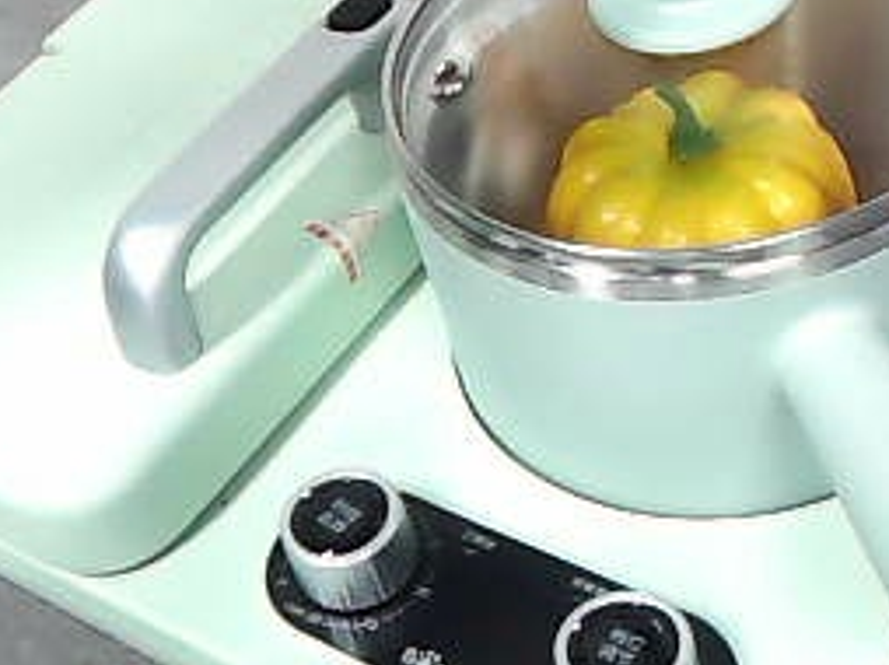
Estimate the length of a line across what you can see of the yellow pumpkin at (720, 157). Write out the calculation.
True span ~ 7.5 cm
Edge pixels: (551, 186), (835, 139)
Span in the image = sqrt((835 - 551)**2 + (186 - 139)**2) = 288 px
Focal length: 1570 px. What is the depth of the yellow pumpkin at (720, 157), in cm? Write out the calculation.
Distance = focal length * true span / span in the image = 1570 * 7.5 / 288 = 40.9 cm
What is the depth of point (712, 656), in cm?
37.8
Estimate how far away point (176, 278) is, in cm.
41.9
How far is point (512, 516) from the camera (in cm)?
42.1
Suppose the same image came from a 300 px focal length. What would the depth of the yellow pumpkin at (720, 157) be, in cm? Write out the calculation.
Distance = focal length * true span / span in the image = 300 * 7.5 / 288 = 7.8 cm
